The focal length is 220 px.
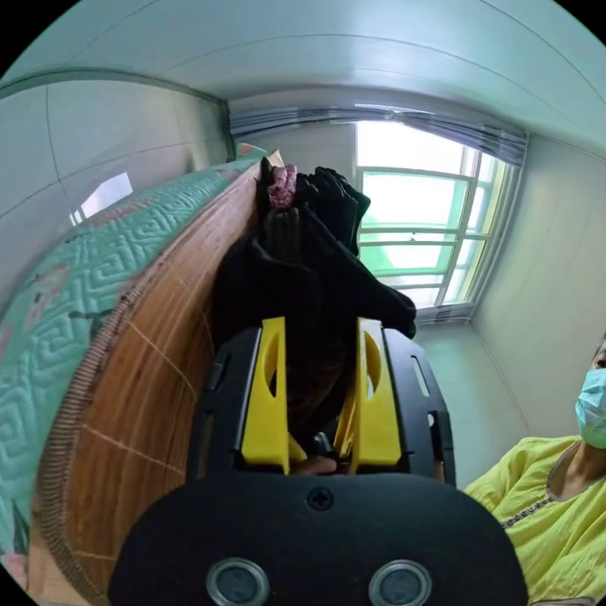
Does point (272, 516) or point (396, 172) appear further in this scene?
point (396, 172)

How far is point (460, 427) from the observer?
2.228 meters

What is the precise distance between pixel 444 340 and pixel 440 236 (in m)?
1.779

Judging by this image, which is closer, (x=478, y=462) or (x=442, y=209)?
(x=478, y=462)

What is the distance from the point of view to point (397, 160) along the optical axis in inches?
90.03

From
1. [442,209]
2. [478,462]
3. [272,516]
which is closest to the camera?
[272,516]

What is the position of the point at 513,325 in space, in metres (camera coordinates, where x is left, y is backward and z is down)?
(-3.111, -2.426, 0.257)

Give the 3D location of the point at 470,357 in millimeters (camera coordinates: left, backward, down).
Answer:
(-2786, -3021, 855)

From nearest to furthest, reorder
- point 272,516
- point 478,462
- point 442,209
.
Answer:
1. point 272,516
2. point 478,462
3. point 442,209

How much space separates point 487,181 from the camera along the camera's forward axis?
2299 millimetres

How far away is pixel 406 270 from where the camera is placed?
3253mm

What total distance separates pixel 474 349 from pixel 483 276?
1.272 m

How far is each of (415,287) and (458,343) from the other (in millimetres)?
1291

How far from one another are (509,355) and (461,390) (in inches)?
38.80

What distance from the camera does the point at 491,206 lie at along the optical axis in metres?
2.450

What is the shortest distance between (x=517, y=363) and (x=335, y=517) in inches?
154.03

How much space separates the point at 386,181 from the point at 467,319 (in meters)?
2.955

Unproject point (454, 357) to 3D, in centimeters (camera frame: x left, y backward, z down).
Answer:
(-246.9, -309.4, 85.1)

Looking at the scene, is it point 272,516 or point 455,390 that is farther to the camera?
point 455,390

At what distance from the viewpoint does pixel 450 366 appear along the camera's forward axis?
2.991 metres

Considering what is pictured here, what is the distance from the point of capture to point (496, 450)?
1810mm

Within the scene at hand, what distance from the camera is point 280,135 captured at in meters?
2.079

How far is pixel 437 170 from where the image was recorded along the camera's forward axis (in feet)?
7.526
